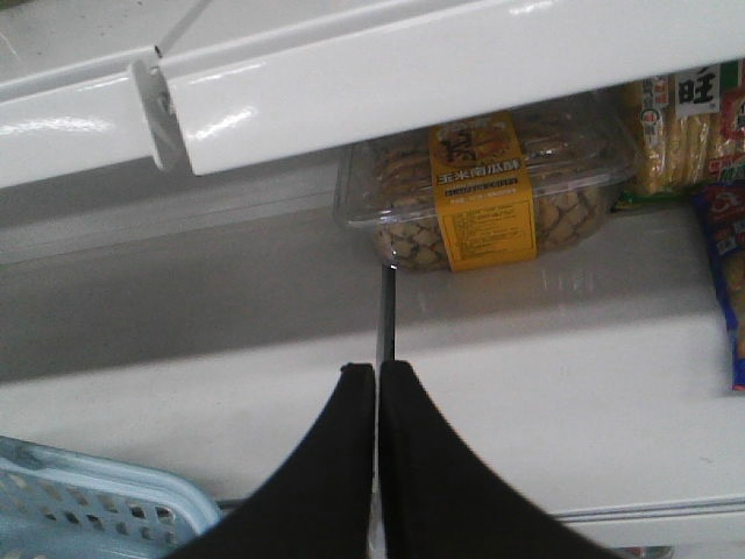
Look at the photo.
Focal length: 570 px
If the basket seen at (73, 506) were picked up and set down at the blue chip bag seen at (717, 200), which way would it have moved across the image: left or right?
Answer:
Right
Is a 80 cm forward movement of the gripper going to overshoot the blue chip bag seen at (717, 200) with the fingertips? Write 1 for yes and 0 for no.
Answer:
1
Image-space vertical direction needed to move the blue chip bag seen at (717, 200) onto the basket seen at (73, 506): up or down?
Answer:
Down
